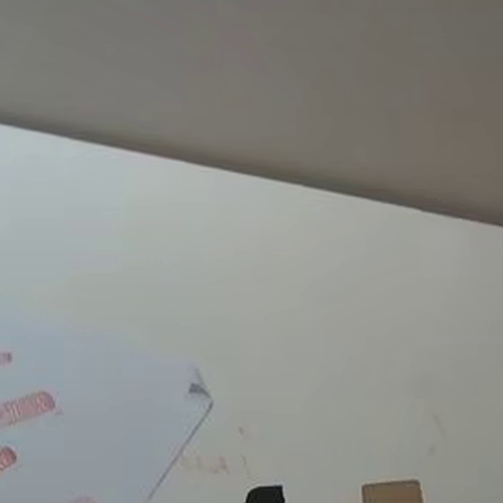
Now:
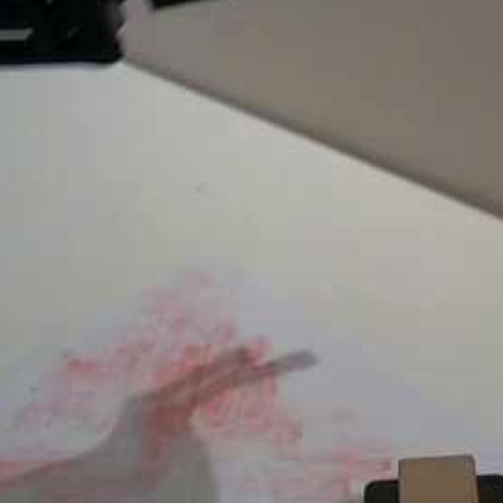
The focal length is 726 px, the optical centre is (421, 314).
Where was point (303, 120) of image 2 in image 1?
out of view
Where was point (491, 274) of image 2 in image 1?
[44, 161]
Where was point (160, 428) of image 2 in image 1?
out of view
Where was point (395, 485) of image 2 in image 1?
on the gripper
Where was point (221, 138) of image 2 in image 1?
out of view
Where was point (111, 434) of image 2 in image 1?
out of view
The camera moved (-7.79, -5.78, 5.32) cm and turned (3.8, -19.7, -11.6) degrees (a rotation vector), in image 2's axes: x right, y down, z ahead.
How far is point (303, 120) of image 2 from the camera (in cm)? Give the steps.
Match in image 1: out of view, so can't triangulate
Estimated depth ≈ 52.1 cm
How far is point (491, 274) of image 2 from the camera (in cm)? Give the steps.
Match in image 1: (44, 161)
Lens distortion: small
Corrected for the turn = (44, 161) rotated by (-3.8, 19.7, 11.6) degrees = (352, 182)
Shift in x = 352 - 491 = -139 px
Pixels from centre = 352 - 421 = -69 px
Depth = (focal length × move right - pixels from centre × move ahead) / shift = (726 × (-7.79) - (-69) × 5.32) / (-139) = (-5655.54 - (-367.08)) / (-139) = -5288.46 / (-139) = 38.0 cm
